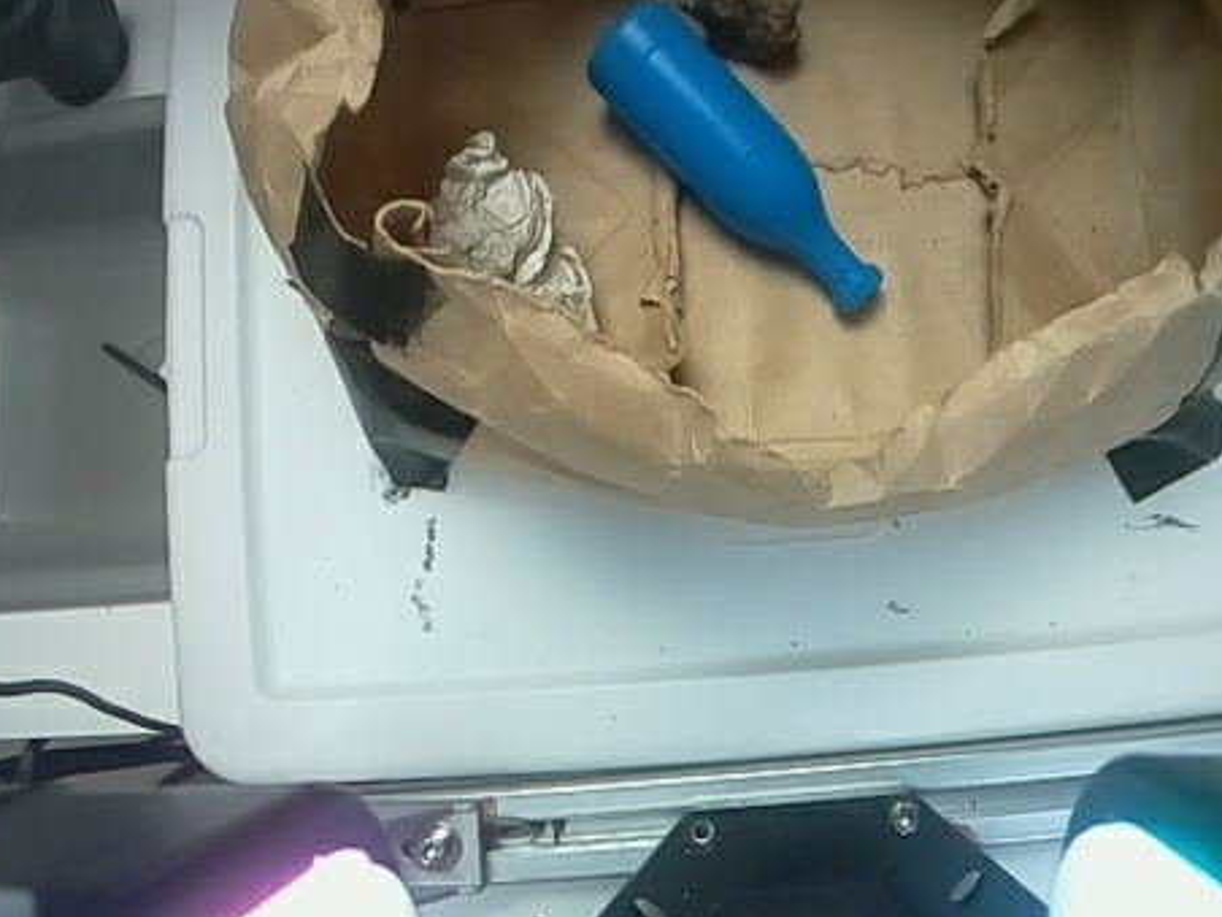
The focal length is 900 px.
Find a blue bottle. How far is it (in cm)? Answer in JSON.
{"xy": [658, 74], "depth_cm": 25.7}
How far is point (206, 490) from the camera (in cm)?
28.1
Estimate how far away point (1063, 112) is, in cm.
28.3
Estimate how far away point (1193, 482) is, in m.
0.274
